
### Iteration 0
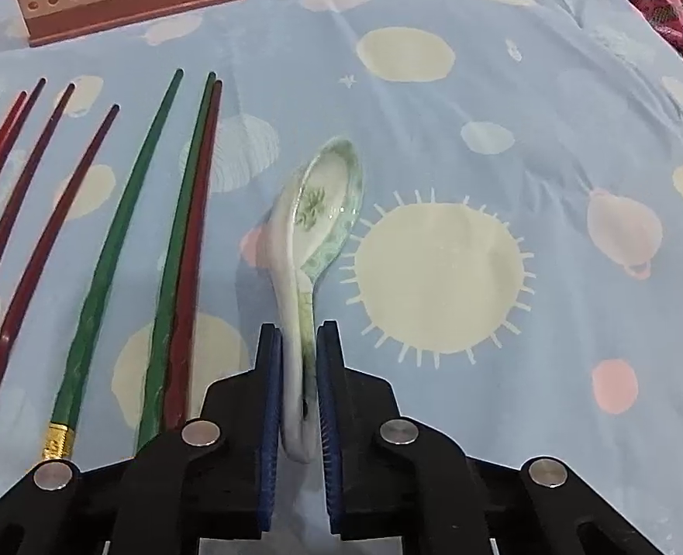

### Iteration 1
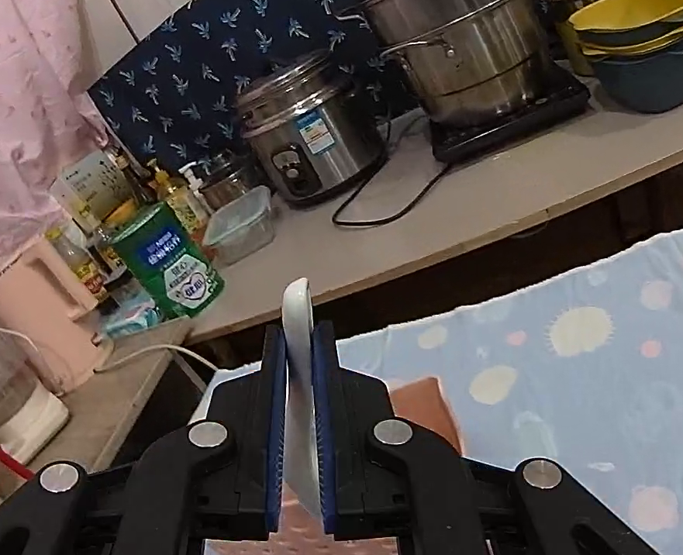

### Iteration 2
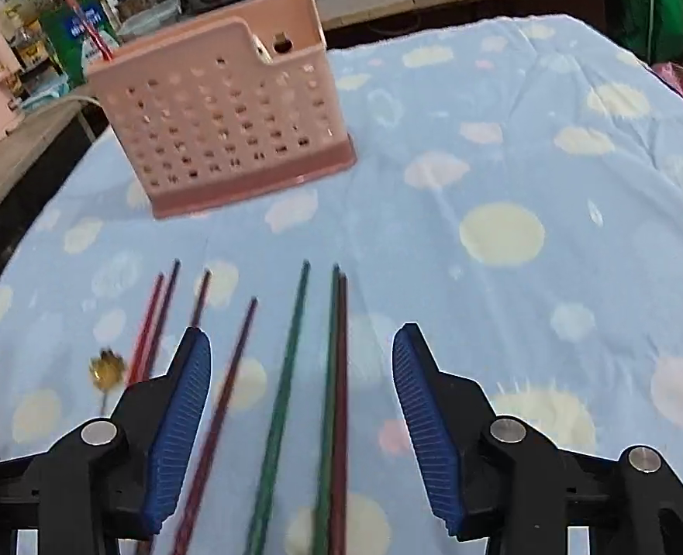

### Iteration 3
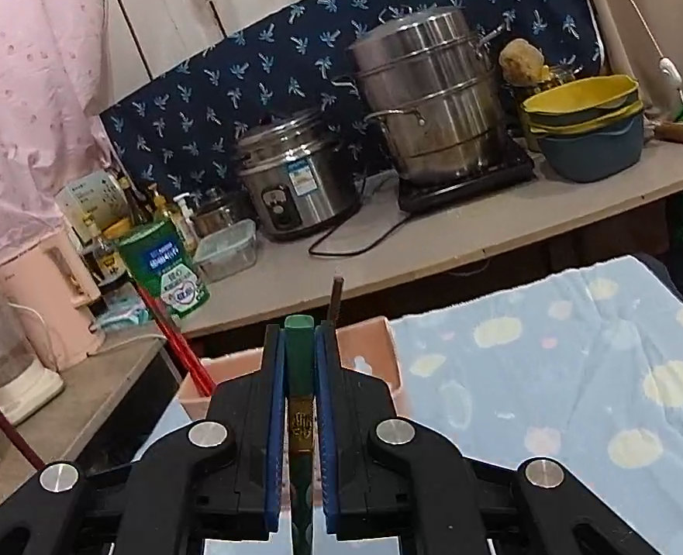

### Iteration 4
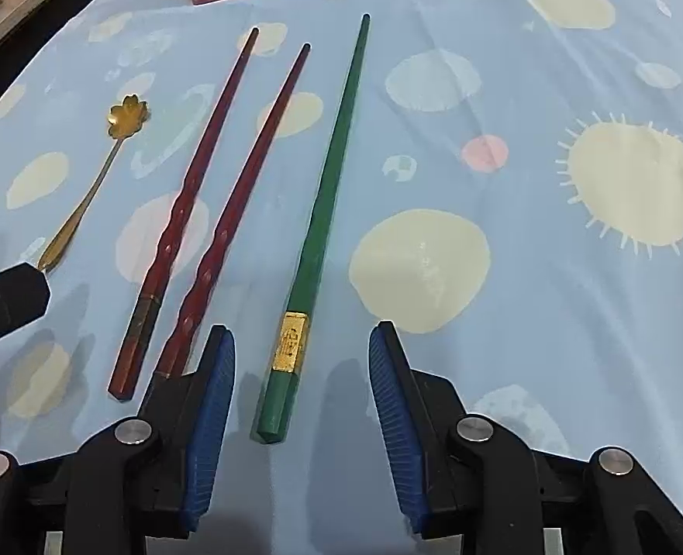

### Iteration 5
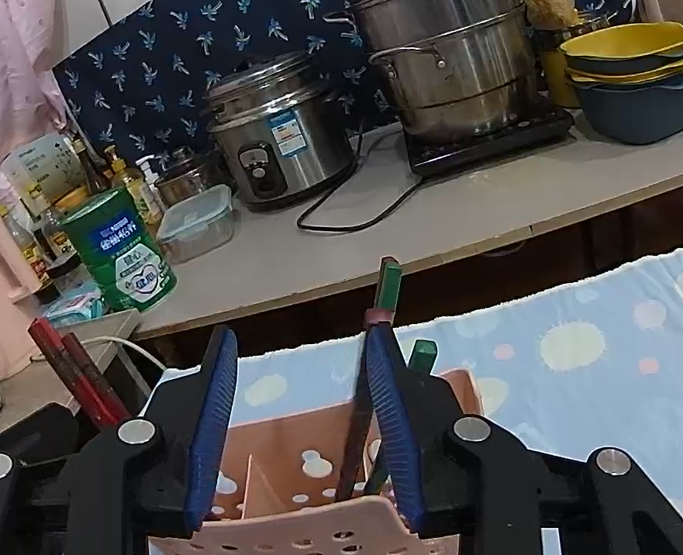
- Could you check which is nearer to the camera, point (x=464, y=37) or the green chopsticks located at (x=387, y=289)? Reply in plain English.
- The green chopsticks located at (x=387, y=289), by the look of it.
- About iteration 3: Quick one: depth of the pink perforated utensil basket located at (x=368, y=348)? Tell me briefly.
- Depth: 42.1 cm.
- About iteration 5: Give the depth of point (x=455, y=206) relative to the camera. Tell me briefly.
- Maybe 65.8 cm.
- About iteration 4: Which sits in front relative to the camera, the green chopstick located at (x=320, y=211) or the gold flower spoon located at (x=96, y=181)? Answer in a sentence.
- The green chopstick is nearer.
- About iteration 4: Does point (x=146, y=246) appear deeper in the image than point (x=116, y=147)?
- No
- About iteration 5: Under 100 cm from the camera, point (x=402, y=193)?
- Yes
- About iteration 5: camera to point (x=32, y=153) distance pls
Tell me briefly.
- About 98.6 cm.
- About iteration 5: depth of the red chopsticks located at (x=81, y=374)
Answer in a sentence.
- The depth is 23.0 cm.
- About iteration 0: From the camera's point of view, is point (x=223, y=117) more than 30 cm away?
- No
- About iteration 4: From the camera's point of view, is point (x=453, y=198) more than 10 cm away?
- Yes
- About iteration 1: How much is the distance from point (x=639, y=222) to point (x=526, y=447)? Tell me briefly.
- Roughly 50.4 cm in a straight line.
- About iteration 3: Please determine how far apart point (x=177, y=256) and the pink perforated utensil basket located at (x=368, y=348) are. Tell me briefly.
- Somewhere around 59.9 cm.
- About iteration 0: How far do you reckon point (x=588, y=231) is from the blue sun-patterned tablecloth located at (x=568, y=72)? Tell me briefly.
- About 11.5 cm apart.
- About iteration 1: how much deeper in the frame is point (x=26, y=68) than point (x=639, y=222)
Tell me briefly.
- Approximately 25.6 cm.
